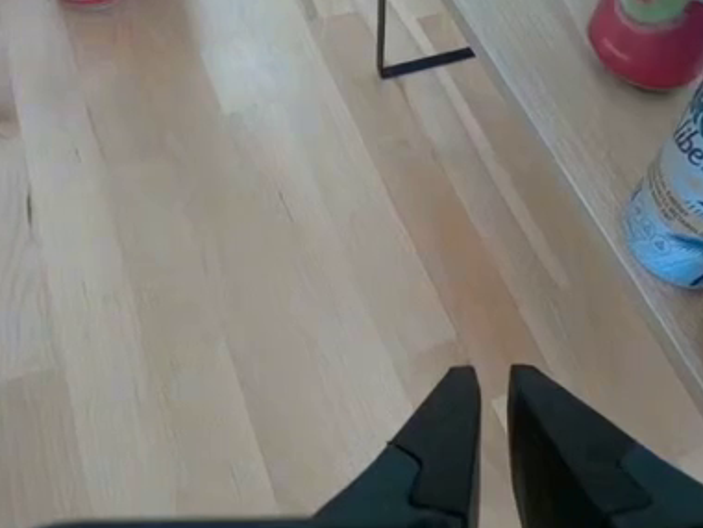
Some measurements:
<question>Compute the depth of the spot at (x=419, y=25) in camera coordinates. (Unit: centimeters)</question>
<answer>About 54.2 centimeters from the camera.</answer>
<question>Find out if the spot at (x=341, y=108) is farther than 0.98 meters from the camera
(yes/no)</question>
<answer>no</answer>
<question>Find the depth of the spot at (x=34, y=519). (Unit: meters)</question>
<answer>0.348 meters or so.</answer>
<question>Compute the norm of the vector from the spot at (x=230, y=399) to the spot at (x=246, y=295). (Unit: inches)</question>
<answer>That's roughly 2.8 inches.</answer>
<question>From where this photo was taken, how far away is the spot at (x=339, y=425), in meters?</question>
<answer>The depth is 0.368 meters.</answer>
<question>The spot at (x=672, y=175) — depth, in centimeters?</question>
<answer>It's 20.9 centimeters away.</answer>
